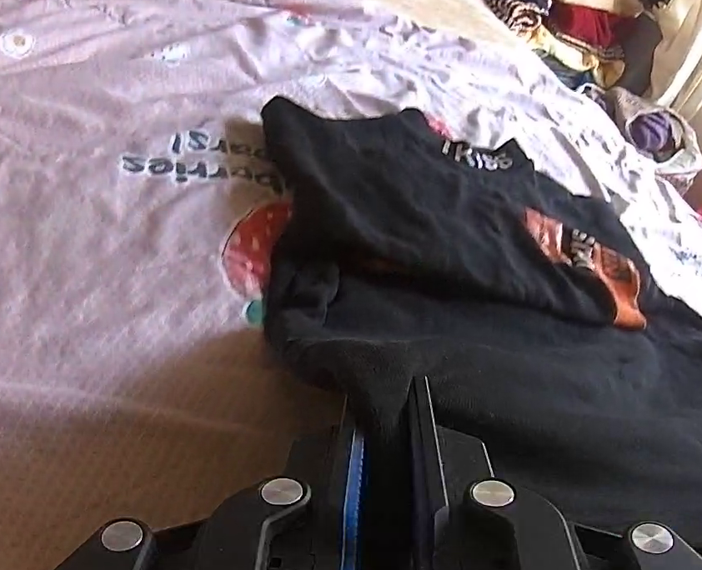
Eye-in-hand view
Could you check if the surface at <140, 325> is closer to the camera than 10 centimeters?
no
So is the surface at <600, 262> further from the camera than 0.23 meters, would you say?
yes
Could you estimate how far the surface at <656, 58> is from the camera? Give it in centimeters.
166.1 centimeters
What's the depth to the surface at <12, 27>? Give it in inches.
13.7 inches
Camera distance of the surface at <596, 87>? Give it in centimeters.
169.6 centimeters
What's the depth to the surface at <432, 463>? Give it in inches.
3.5 inches
